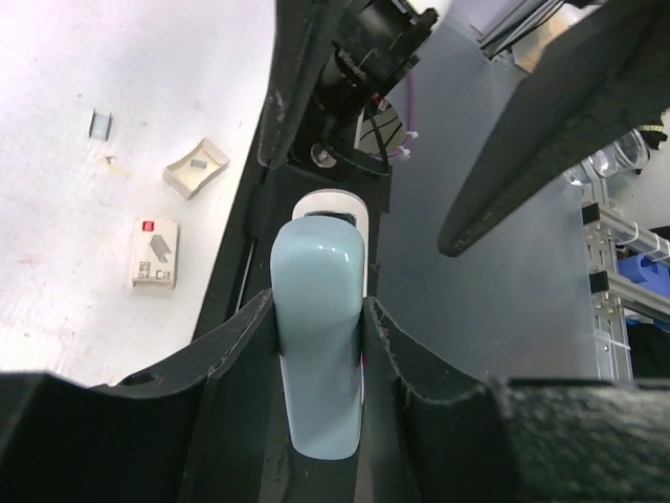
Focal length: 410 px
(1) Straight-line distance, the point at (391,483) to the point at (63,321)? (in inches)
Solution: 11.7 in
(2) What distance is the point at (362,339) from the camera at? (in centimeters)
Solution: 13.6 cm
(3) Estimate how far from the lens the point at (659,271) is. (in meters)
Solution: 0.723 m
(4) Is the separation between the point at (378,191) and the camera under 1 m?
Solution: yes
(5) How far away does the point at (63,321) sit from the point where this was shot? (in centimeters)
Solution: 29.0 cm
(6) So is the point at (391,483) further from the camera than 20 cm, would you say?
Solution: no
